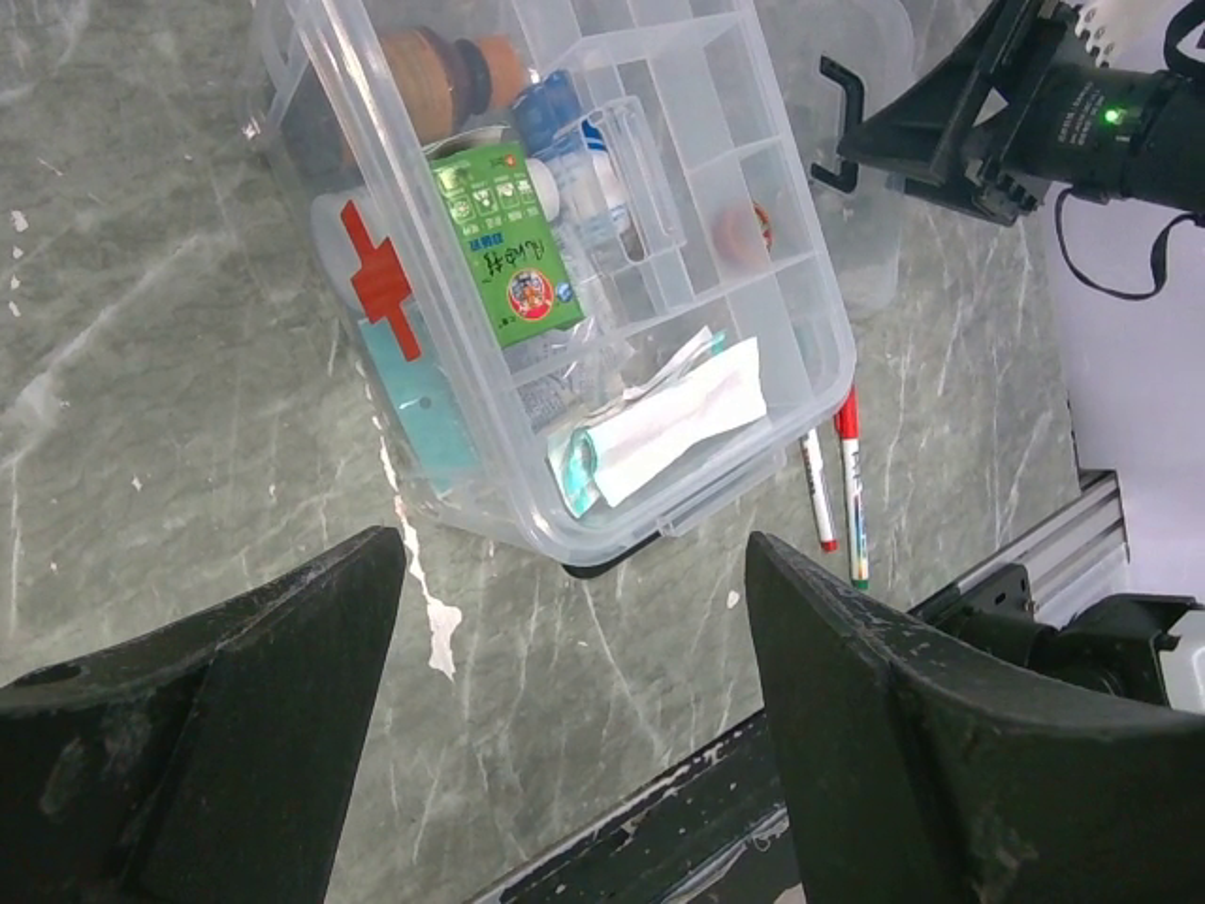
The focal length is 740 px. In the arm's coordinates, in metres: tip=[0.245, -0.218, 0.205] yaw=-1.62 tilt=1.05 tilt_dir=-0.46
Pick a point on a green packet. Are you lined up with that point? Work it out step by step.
Green packet: pixel (486, 189)
Spot straight below the gripper: (348, 518)
Gap right in the picture ≈ 0.004 m
Gap up in the picture ≈ 0.098 m
Picture right, in the arm's axes = (cos(yaw), sin(yaw)) = (cos(-1.62), sin(-1.62)) = (-0.049, -0.999)
Picture up, in the arm's axes = (-sin(yaw), cos(yaw)) = (0.999, -0.049)
Move = gap right · picture right + gap up · picture up = 0.004 · (-0.049, -0.999) + 0.098 · (0.999, -0.049) = (0.098, -0.009) m
Goal = tip + move = (0.245, -0.218) + (0.098, -0.009) = (0.343, -0.227) m
Length of the move = √(0.098² + (-0.009)²) = 0.098 m
Lined up (within 0.02 m)? 0.098 ≥ 0.02, so no
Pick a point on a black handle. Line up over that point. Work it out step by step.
Black handle: pixel (842, 179)
Spot straight below the gripper: (348, 518)
Gap right in the picture ≈ 0.310 m
Gap up in the picture ≈ 0.215 m
Picture right, in the arm's axes = (cos(yaw), sin(yaw)) = (cos(-1.62), sin(-1.62)) = (-0.049, -0.999)
Picture up, in the arm's axes = (-sin(yaw), cos(yaw)) = (0.999, -0.049)
Move = gap right · picture right + gap up · picture up = 0.310 · (-0.049, -0.999) + 0.215 · (0.999, -0.049) = (0.200, -0.320) m
Goal = tip + move = (0.245, -0.218) + (0.200, -0.320) = (0.445, -0.538) m
Length of the move = √(0.200² + (-0.320)²) = 0.377 m
Lined up already (within 0.02 m)? 0.377 ≥ 0.02, so no
